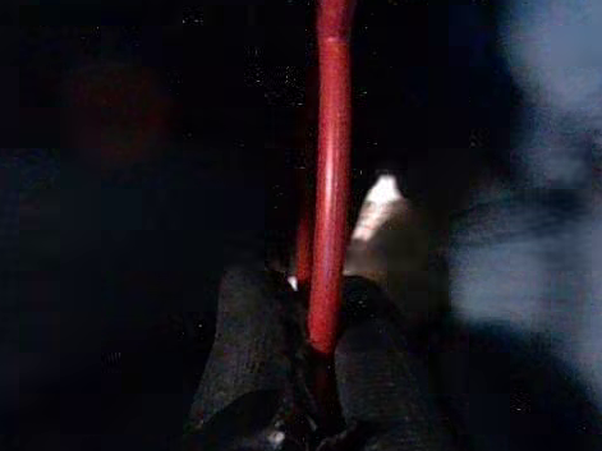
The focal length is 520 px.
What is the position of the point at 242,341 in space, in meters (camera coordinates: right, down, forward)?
(-0.008, 0.016, 0.068)

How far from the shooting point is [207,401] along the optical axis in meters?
0.064

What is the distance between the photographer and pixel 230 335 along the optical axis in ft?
0.233

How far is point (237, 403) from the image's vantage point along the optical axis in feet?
0.199

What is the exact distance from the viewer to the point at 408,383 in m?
0.067

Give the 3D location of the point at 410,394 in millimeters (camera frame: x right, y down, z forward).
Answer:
(14, 21, 65)

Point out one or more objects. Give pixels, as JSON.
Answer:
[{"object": "thin red hanger", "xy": [332, 174]}]

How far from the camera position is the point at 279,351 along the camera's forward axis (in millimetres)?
67

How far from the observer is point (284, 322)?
72mm

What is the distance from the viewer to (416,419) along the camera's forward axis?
0.203ft

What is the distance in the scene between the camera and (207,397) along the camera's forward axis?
6.5 cm
